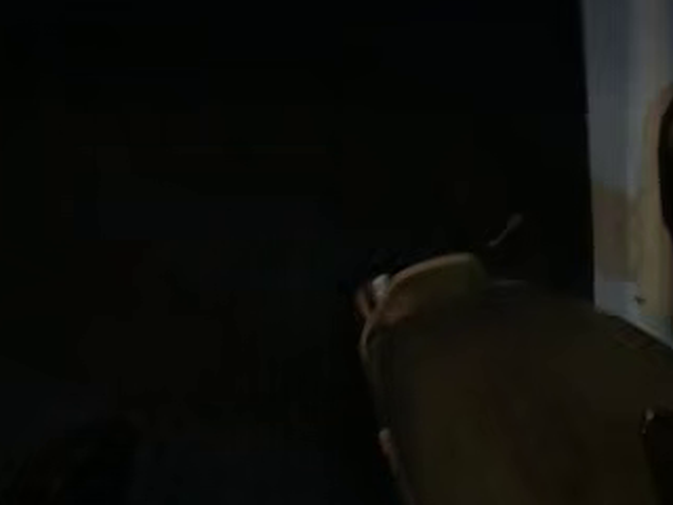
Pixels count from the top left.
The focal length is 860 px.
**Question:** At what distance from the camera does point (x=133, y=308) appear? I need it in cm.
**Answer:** 49.2 cm.

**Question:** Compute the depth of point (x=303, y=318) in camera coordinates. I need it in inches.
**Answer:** Maybe 19.6 in.

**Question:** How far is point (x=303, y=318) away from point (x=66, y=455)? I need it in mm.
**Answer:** My estimate is 411 mm.

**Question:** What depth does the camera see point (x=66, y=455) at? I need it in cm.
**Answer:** Somewhere near 8.8 cm.

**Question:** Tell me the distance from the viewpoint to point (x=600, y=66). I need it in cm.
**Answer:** It's about 52.9 cm away.

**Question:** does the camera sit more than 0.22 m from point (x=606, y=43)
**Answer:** yes

